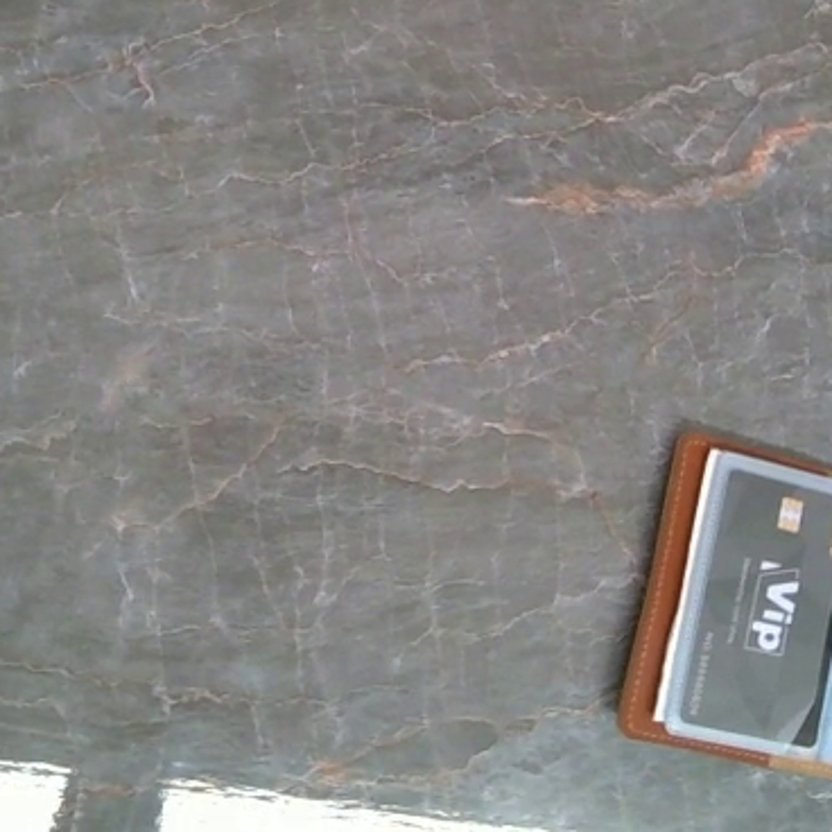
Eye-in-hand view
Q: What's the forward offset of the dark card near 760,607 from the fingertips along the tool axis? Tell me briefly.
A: Close to 0.159 m.
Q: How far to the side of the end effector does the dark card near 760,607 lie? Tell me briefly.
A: Close to 0.117 m to the right.
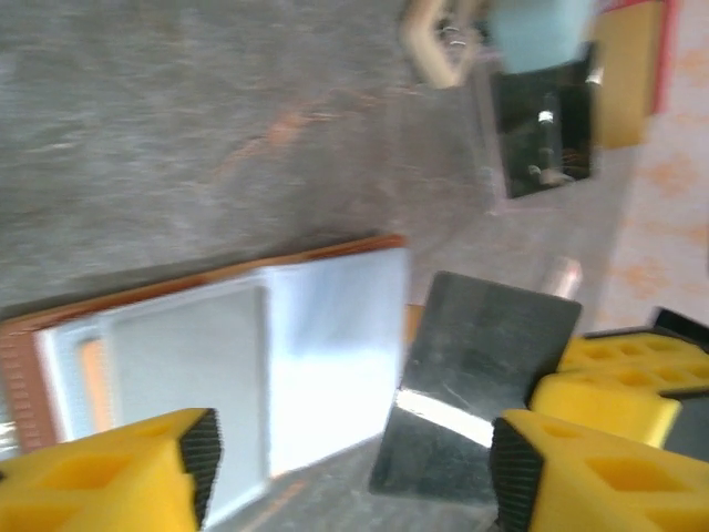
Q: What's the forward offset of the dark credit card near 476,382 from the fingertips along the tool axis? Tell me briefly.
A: Close to 0.046 m.
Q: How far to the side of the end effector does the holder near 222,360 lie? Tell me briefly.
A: Close to 0.046 m to the left.
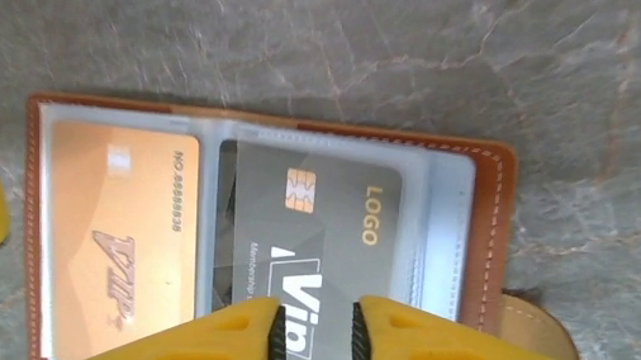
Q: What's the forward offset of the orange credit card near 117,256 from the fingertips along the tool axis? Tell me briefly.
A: Close to 0.057 m.
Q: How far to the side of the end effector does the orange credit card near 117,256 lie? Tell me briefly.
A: Close to 0.065 m to the left.
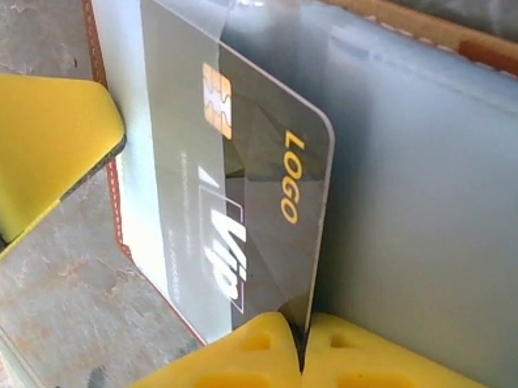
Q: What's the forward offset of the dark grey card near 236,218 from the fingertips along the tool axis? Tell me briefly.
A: Close to 0.009 m.
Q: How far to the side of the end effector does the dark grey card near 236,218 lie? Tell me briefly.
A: Close to 0.013 m to the left.
